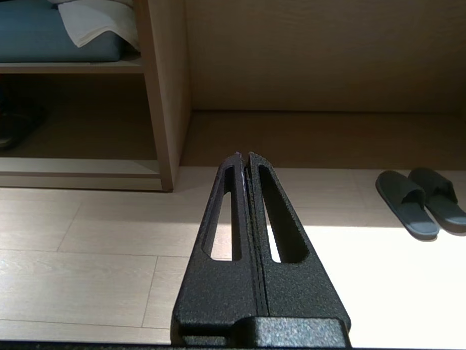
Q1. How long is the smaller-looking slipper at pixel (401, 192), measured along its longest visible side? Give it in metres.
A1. 0.264 m

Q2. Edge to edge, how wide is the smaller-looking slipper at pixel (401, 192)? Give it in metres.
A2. 0.108 m

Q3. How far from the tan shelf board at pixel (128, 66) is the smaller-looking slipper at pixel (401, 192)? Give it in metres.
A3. 0.869 m

